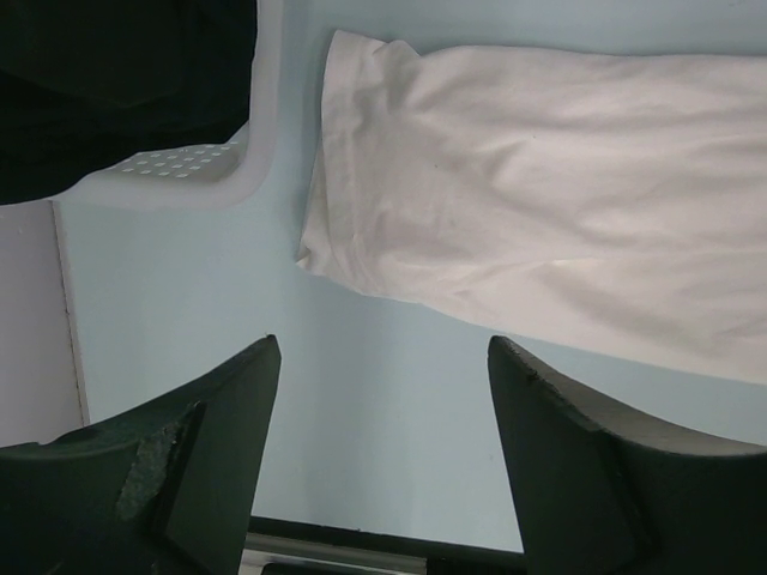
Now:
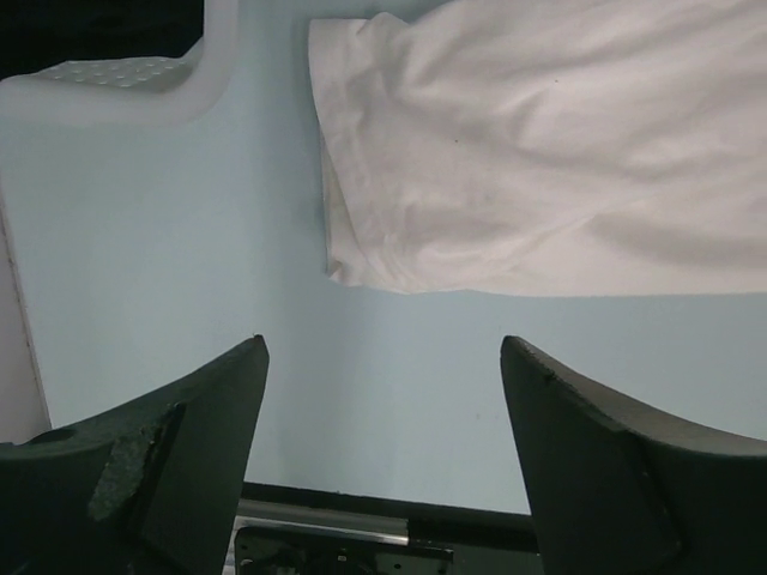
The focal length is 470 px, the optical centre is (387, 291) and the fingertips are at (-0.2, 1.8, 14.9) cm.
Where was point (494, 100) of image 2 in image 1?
[477, 139]
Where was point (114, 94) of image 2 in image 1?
[174, 184]
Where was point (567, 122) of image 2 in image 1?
[536, 175]
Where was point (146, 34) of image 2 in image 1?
[200, 129]
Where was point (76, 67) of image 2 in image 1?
[141, 159]
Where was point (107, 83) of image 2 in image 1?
[167, 174]
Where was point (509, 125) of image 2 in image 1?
[486, 164]
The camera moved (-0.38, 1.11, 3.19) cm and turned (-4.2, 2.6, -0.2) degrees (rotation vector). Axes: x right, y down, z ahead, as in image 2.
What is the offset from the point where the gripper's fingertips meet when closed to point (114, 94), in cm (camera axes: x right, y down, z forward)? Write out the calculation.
Same point in image 1: (174, 184)
Lens distortion: small
Corrected for the turn = (174, 184) rotated by (4.2, -2.6, 0.2) degrees = (144, 143)
Disparity in y = 143 − 94 = 49 px
Pixels from centre = 143 − 291 = -148 px
Depth = (focal length × move down − pixels from centre × move ahead) ÷ disparity = (470 × 1.11 − (-148) × 3.19) ÷ 49 = (521.7 − (-472.12)) ÷ 49 = 993.82 ÷ 49 = 20.3 cm
Right of the camera ≈ -12.0 cm
Down from the camera ≈ -8.6 cm
From the fingertips = (right, down, depth) − fingertips = (-12.0, -8.6, 20.3) − (-0.2, 1.8, 14.9) = (-11.8, -10.4, 5.4) cm
If I closed now, would that point be between the fingertips? no
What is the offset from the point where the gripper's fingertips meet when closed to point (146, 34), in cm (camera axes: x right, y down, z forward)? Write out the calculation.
Same point in image 1: (200, 129)
Lens distortion: small
Corrected for the turn = (200, 129) rotated by (4.2, -2.6, 0.2) degrees = (170, 85)
Disparity in y = 85 − 34 = 51 px
Pixels from centre = 85 − 291 = -206 px
Depth = (focal length × move down − pixels from centre × move ahead) ÷ disparity = (470 × 1.11 − (-206) × 3.19) ÷ 51 = (521.7 − (-657.14)) ÷ 51 = 1178.84 ÷ 51 = 23.1 cm
Right of the camera ≈ -12.0 cm
Down from the camera ≈ -12.8 cm
From the fingertips = (right, down, depth) − fingertips = (-12.0, -12.8, 23.1) − (-0.2, 1.8, 14.9) = (-11.8, -14.6, 8.2) cm
If I closed now, would that point be between the fingertips? no
